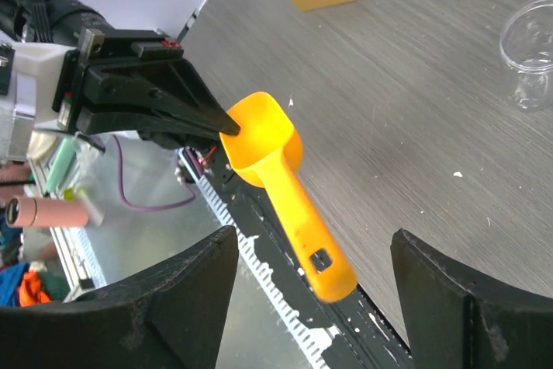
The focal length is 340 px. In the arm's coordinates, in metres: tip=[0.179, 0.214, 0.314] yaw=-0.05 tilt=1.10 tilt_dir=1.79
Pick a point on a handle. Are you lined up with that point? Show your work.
Handle: pixel (333, 281)
Going straight down, the gripper lands at: (432, 240)
Gap right in the picture ≈ -0.005 m
Gap up in the picture ≈ -0.024 m
Picture right, in the arm's axes = (cos(yaw), sin(yaw)) = (cos(-0.05), sin(-0.05)) = (0.999, -0.050)
Picture up, in the arm's axes = (-sin(yaw), cos(yaw)) = (0.050, 0.999)
Move = gap right × picture right + gap up × picture up = -0.005 × (0.999, -0.050) + (-0.024) × (0.050, 0.999) = (-0.006, -0.024) m
New position = tip + move = (0.179, 0.214) + (-0.006, -0.024) = (0.173, 0.190) m
Distance to move = √((-0.006)² + (-0.024)²) = 0.025 m
Lined up (within 0.02 m)? 0.025 ≥ 0.02, so no
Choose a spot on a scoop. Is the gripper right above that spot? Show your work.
Scoop: pixel (264, 126)
Going straight down, the gripper lands at: (432, 240)
Gap right in the picture ≈ -0.109 m
Gap up in the picture ≈ 0.101 m
Picture right, in the arm's axes = (cos(yaw), sin(yaw)) = (cos(-0.05), sin(-0.05)) = (0.999, -0.050)
Picture up, in the arm's axes = (-sin(yaw), cos(yaw)) = (0.050, 0.999)
Move = gap right × picture right + gap up × picture up = -0.109 × (0.999, -0.050) + 0.101 × (0.050, 0.999) = (-0.104, 0.106) m
New position = tip + move = (0.179, 0.214) + (-0.104, 0.106) = (0.075, 0.320) m
Distance to move = √((-0.104)² + 0.106²) = 0.148 m
Lined up (within 0.02 m)? 0.148 ≥ 0.02, so no
